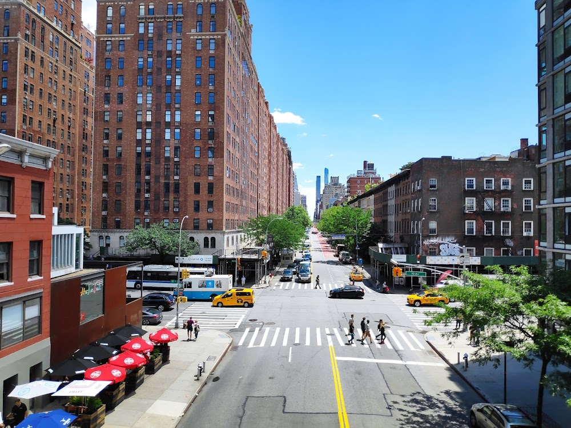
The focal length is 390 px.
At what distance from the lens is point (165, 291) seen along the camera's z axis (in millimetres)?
48500

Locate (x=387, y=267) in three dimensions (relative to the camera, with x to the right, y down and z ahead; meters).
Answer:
(15.21, 7.92, 58.12)

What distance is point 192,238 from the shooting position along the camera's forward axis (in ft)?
189

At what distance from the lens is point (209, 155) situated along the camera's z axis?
5853cm

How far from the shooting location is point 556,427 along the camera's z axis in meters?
15.0

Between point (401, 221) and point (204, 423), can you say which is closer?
point (204, 423)

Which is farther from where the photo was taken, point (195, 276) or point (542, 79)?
point (195, 276)

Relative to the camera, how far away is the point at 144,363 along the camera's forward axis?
18.7m

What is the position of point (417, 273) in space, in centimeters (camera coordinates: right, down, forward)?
(1678, 761, 4994)

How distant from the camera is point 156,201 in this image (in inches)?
2291

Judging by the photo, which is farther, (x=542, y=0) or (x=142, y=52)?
(x=142, y=52)

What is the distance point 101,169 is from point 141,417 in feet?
165

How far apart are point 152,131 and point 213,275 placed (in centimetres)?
2593

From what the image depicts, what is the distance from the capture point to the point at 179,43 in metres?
59.2

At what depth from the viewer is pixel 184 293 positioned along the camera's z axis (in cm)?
4528

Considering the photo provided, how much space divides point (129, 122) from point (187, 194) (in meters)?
13.9

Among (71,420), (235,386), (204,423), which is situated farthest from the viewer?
(235,386)

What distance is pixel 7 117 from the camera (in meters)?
66.1

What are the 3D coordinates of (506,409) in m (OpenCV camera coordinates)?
(8.18, 7.25, 14.52)

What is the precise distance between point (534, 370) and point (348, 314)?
1662 cm

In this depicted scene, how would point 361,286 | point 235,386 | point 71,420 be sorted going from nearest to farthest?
point 71,420 < point 235,386 < point 361,286

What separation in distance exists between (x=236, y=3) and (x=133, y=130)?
33.6m

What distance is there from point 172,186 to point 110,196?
9409 mm
